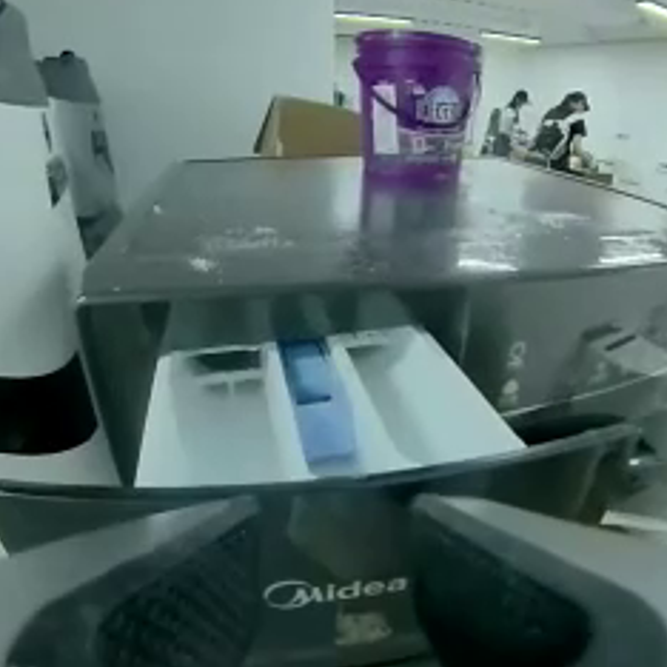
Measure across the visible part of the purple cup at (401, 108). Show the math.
Real size ≈ 14.5 cm
Opposite edges: (360, 108), (471, 108)
Size in pixels = 471 − 360 = 111 px
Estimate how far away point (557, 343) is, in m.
0.260
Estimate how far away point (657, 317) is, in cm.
28.5
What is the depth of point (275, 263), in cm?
24.8
